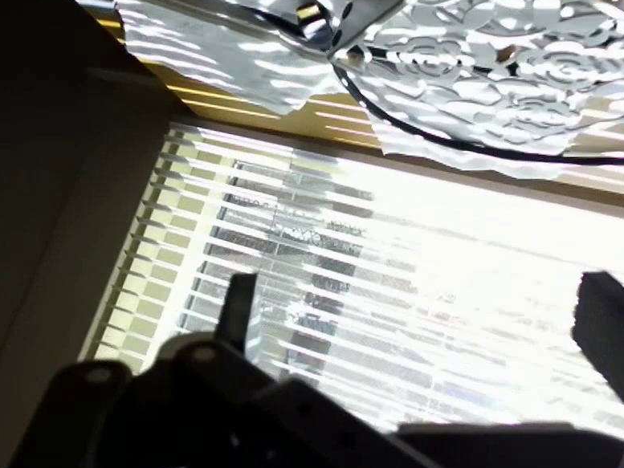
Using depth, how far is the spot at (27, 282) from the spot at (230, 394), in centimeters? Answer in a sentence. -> Between the spot at (27, 282) and the spot at (230, 394), the distance is 74.9cm.
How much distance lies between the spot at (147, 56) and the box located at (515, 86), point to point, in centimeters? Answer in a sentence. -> The vector from the spot at (147, 56) to the box located at (515, 86) has a length of 34.1cm.
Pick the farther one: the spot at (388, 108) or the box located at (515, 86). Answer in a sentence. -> Comparing the spot at (388, 108) with the box located at (515, 86), the object at greater depth is the spot at (388, 108).
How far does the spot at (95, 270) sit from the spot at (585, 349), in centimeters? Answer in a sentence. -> The actual distance between the spot at (585, 349) and the spot at (95, 270) is close to 66.7cm.
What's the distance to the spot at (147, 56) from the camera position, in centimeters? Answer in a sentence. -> By my estimate, the spot at (147, 56) is 55.3cm from the camera.
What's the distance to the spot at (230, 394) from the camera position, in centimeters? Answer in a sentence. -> The distance from the camera to the spot at (230, 394) is 10.1cm.
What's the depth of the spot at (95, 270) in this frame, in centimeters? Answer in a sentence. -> The spot at (95, 270) lies at roughly 73.1cm from the camera.
